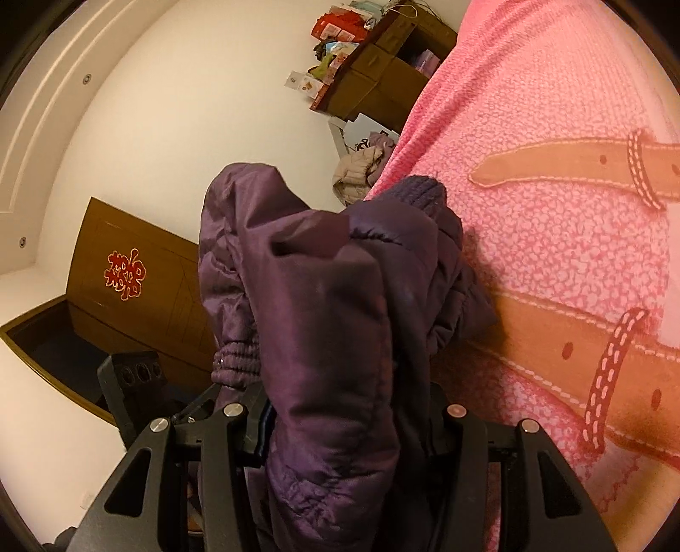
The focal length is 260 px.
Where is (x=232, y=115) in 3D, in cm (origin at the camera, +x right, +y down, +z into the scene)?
(-63.8, -100.4, 120.2)

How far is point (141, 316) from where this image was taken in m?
1.23

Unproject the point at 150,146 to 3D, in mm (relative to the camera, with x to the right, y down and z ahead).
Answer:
(-1135, -834, 1080)

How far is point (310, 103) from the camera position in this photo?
131.4cm

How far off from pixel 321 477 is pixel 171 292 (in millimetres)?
1540

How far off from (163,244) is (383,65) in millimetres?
1494

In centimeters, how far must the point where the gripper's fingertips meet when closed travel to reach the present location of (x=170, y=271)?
146.9

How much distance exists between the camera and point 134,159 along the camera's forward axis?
1060 millimetres

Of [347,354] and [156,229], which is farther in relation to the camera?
[156,229]

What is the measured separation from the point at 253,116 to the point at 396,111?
0.81 m

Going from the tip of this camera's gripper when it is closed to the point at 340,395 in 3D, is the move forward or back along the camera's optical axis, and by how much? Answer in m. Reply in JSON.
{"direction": "back", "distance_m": 0.063}

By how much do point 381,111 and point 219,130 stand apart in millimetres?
920

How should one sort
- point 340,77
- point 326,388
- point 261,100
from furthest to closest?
1. point 261,100
2. point 340,77
3. point 326,388

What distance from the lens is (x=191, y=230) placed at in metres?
1.30

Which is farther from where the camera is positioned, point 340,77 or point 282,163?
point 282,163

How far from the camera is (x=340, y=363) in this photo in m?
0.07

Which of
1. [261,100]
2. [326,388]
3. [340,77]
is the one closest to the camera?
[326,388]

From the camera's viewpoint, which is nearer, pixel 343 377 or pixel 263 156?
pixel 343 377

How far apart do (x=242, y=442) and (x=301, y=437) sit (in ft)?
0.08

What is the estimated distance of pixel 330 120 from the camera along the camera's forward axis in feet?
4.47

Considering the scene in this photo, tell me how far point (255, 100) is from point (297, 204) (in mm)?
1639

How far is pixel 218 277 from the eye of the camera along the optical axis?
0.11 metres

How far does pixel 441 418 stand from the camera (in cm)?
7.7

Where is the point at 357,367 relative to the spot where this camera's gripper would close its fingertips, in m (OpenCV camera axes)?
(0.003, -0.015, -0.062)

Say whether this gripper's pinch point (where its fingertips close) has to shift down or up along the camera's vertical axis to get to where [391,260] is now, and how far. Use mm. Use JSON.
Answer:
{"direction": "up", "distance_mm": 45}

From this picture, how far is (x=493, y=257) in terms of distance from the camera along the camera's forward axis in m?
0.16

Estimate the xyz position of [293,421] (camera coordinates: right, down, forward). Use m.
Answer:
(-0.013, 0.038, 0.066)
